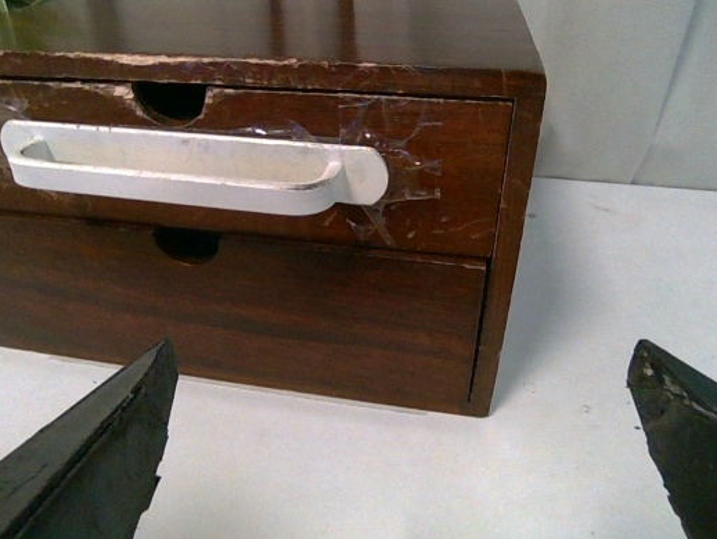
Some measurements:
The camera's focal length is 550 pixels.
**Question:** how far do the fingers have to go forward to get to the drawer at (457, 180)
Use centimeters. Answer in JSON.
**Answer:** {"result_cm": 15.6}

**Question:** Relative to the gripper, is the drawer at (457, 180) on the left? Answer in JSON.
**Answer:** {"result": false}

